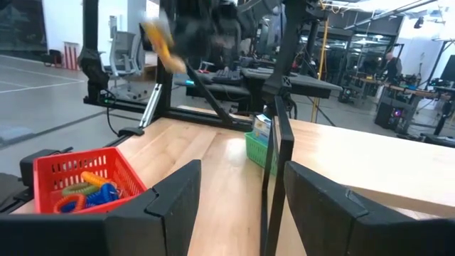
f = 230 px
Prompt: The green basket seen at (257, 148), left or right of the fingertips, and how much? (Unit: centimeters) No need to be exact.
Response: The lateral move that lines the hand up with the green basket seen at (257, 148) is 6 centimeters to the right.

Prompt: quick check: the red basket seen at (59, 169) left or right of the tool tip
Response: Measured against the claw, the red basket seen at (59, 169) lies left.

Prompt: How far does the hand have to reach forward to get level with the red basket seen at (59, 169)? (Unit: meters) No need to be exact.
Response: Along where the gripper points, the separation between its tips and the red basket seen at (59, 169) is 0.21 meters.

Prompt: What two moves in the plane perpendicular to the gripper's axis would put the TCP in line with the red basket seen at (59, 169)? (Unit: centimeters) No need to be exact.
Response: To line the gripper up with the red basket seen at (59, 169) in its own frame, it should move 27 centimeters to the left and 13 centimeters down.

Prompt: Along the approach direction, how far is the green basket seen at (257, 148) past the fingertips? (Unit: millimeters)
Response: The remaining forward travel before the fingers are even with the green basket seen at (257, 148) is 377 millimeters.

